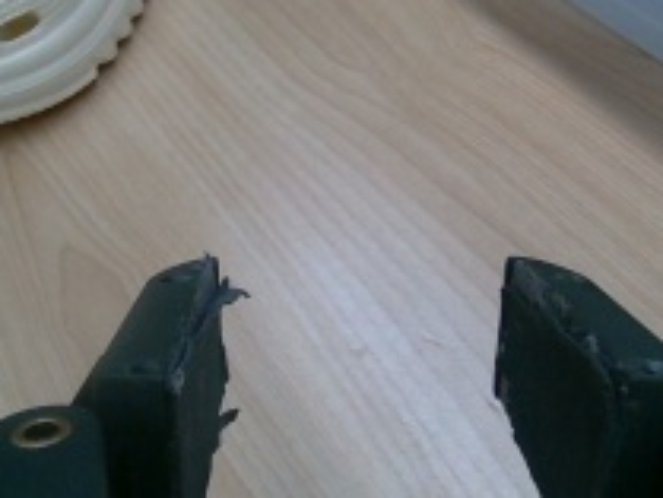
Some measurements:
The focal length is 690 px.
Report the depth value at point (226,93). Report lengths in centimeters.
27.5
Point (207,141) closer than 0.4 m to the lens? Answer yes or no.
yes
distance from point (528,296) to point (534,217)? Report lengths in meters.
0.146
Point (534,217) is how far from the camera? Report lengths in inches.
9.1
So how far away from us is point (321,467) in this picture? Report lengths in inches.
7.4
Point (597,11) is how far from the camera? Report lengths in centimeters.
27.9
